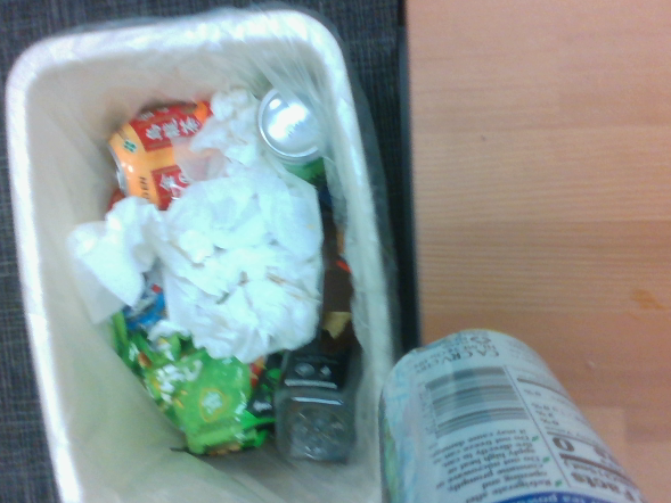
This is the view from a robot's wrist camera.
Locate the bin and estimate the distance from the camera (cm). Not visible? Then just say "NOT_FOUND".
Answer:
<35, 265>, 42.8 cm
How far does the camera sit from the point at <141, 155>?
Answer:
Depth: 51.2 cm.
